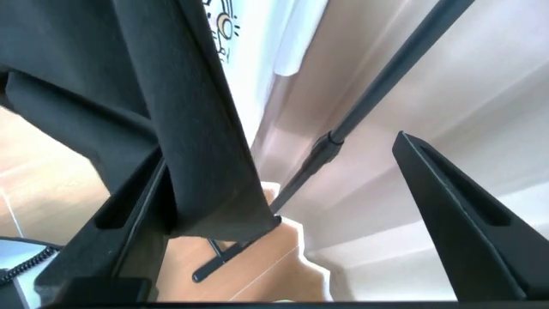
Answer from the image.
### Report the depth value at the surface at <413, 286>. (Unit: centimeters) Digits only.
64.8

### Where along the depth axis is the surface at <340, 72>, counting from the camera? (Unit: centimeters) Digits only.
62.2

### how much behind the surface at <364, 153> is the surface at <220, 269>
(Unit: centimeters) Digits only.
40.6

